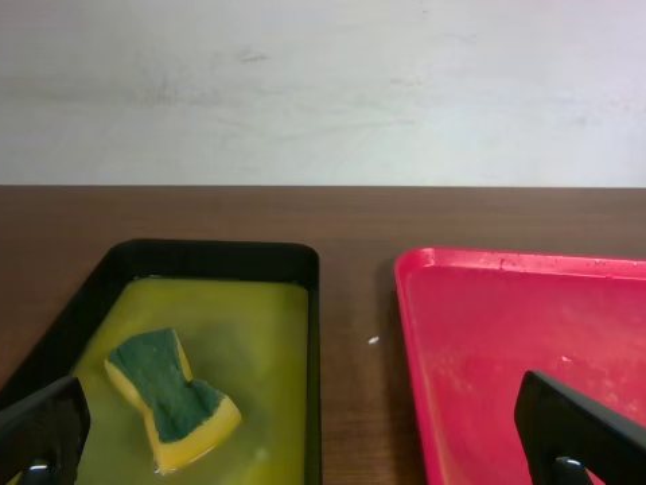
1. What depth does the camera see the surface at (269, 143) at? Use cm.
Somewhere near 59.6 centimeters.
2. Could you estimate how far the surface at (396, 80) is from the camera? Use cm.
Close to 56.6 centimeters.
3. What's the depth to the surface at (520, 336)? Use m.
I'd say 0.368 meters.
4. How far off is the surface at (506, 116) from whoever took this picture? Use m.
Depth: 0.602 meters.
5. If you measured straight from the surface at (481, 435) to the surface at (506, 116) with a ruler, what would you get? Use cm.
Roughly 45.9 centimeters in a straight line.
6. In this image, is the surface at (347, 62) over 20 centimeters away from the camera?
yes
